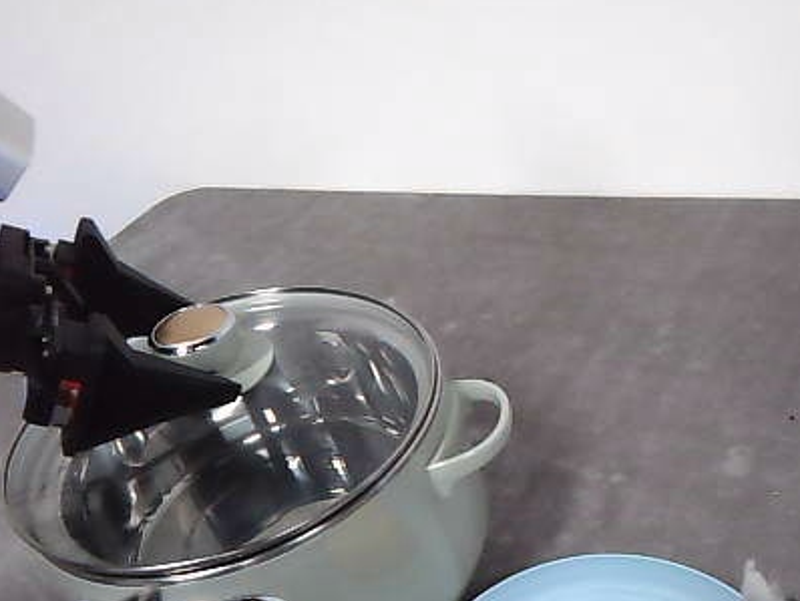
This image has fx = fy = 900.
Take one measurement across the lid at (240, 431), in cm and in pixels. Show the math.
Actual size ≈ 22.3 cm
Endpoints: (49, 556), (410, 321)
Apparent size = √((410 - 49)² + (556 - 321)²) = 431 px
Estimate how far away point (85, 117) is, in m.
1.071
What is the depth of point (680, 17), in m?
0.724
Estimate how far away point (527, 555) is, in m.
0.552
